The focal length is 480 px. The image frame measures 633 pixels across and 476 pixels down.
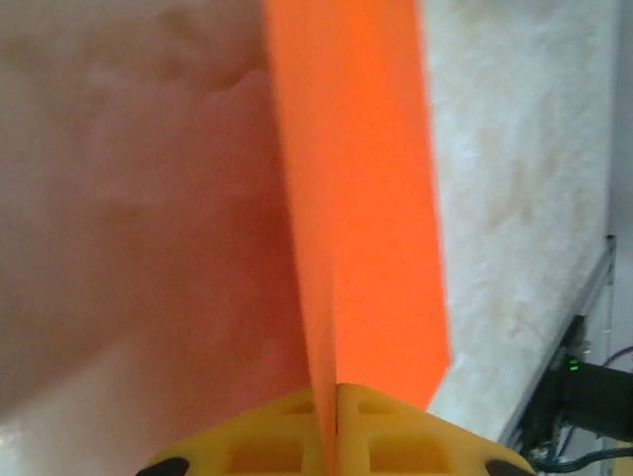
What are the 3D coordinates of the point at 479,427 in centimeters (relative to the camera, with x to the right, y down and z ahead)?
(10.7, 12.4, 31.1)

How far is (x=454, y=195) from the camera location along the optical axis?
244 mm

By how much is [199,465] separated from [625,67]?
2.357 feet

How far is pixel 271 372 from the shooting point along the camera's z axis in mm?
153

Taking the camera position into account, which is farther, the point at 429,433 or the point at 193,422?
the point at 193,422

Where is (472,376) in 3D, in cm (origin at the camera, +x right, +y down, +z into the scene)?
(9.5, 8.4, 28.9)

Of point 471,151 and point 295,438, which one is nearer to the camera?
point 295,438

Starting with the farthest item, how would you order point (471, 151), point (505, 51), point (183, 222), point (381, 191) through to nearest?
point (505, 51), point (471, 151), point (381, 191), point (183, 222)

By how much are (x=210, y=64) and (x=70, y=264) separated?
2.35 inches

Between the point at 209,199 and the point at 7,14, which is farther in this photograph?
the point at 209,199

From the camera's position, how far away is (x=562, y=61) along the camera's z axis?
377 millimetres

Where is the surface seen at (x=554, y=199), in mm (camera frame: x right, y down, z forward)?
(202, -33, 399)

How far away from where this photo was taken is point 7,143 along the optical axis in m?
0.09

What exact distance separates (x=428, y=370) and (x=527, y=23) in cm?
22.9

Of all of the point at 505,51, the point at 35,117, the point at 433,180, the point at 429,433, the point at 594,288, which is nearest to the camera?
the point at 429,433

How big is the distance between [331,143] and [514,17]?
0.20 metres

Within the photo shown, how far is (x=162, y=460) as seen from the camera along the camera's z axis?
0.07 m

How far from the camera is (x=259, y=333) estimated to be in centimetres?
14.7

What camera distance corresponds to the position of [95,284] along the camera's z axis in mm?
107

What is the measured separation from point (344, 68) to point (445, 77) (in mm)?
81

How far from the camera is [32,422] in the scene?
0.327ft

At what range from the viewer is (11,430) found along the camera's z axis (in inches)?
3.81

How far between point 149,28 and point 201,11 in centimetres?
1.6
